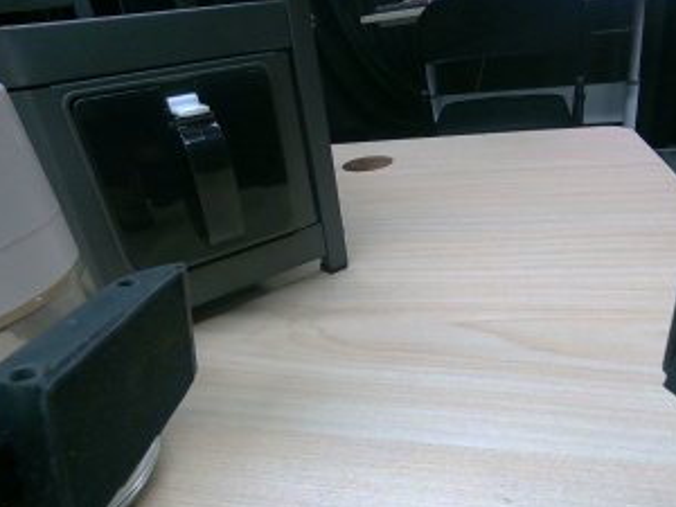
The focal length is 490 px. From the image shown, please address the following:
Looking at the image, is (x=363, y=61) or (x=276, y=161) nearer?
(x=276, y=161)

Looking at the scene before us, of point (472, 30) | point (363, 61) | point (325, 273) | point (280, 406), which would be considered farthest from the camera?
point (363, 61)

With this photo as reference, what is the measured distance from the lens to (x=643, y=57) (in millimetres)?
1774

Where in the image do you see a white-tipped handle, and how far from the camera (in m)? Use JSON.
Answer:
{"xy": [201, 165], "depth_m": 0.285}

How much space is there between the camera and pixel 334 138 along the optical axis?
245.3 centimetres

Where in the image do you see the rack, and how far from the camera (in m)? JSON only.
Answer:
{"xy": [176, 147], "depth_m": 0.289}

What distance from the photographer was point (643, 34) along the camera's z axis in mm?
1740

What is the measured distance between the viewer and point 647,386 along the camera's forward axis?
22.7 cm

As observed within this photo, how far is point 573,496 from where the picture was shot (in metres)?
0.182

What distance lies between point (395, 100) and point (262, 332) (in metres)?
2.106

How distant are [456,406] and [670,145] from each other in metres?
2.168

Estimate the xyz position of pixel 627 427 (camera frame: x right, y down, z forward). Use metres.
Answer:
(0.129, 0.077, 0.207)

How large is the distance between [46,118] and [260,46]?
0.122m

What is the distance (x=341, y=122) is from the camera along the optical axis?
94.44 inches

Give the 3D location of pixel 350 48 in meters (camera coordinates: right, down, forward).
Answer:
(0.060, -0.929, 2.213)

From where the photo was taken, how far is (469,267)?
1.180 ft

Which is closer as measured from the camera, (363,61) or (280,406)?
(280,406)

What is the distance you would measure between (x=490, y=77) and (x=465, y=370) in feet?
6.112

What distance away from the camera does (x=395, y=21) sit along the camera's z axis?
1.618m
